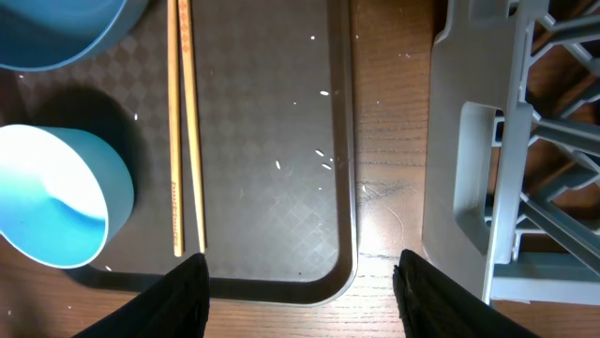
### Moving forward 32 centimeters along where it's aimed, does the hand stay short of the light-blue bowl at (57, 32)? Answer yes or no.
No

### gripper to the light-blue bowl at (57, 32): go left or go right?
From what I can see, left.

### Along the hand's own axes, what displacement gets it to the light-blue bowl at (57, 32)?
It's 18.7 centimeters to the left, 6.9 centimeters up and 18.2 centimeters forward.

